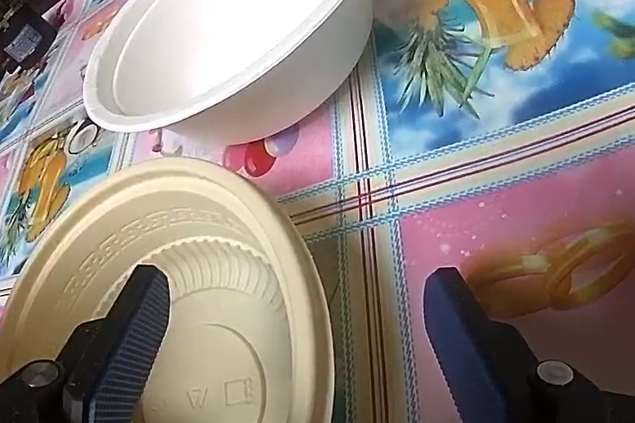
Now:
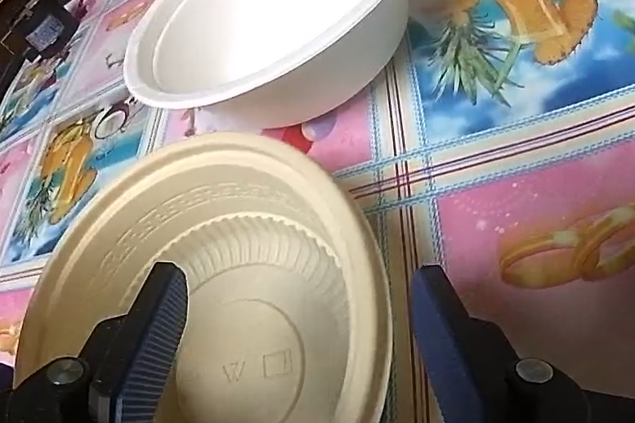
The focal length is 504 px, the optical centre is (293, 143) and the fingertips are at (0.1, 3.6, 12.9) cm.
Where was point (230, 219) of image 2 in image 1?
[189, 243]
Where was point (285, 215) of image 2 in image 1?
[240, 240]
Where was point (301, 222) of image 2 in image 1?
[256, 248]
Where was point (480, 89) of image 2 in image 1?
[447, 99]
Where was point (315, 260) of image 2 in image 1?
[273, 285]
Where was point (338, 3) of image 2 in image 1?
[296, 11]
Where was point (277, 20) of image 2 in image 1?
[242, 29]
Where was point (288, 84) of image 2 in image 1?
[247, 98]
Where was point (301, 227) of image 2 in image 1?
[256, 253]
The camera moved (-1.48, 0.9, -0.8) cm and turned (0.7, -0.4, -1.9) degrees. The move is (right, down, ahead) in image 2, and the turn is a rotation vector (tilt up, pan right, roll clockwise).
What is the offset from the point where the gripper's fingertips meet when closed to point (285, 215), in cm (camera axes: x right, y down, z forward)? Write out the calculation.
In image 1: (240, 240)
Lens distortion: small
With the camera's turn undone = (240, 240) rotated by (-0.7, 0.4, 1.9) degrees = (240, 245)
Parallax in x = 240 − 285 = -45 px
Pixels from centre = 240 − 293 = -53 px
Depth = (focal length × move right − pixels from centre × move ahead) / parallax = (504 × (-1.48) − (-53) × (-0.8)) / (-45) = (-745.92 − 42.4) / (-45) = -788.32 / (-45) = 17.5 cm
Right of the camera = (x − centre x) × depth / focal length = (285 − 293) × 17.5 / 504 = -0.3 cm
Down from the camera = (y − centre y) × depth / focal length = (215 − 143) × 17.5 / 504 = 2.5 cm
From the fingertips = (right, down, depth) − fingertips = (-0.3, 2.5, 17.5) − (0.1, 3.6, 12.9) = (-0.4, -1.1, 4.6) cm
Between the fingers? no
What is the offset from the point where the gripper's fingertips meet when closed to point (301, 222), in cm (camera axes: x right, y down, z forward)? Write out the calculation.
In image 1: (256, 248)
Lens distortion: small
With the camera's turn undone = (256, 248) rotated by (-0.7, 0.4, 1.9) degrees = (256, 253)
Parallax in x = 256 − 301 = -45 px
Pixels from centre = 256 − 293 = -37 px
Depth = (focal length × move right − pixels from centre × move ahead) / parallax = (504 × (-1.48) − (-37) × (-0.8)) / (-45) = (-745.92 − 29.6) / (-45) = -775.52 / (-45) = 17.2 cm
Right of the camera = (x − centre x) × depth / focal length = (301 − 293) × 17.2 / 504 = 0.3 cm
Down from the camera = (y − centre y) × depth / focal length = (222 − 143) × 17.2 / 504 = 2.7 cm
From the fingertips = (right, down, depth) − fingertips = (0.3, 2.7, 17.2) − (0.1, 3.6, 12.9) = (0.2, -0.9, 4.3) cm
Between the fingers? no
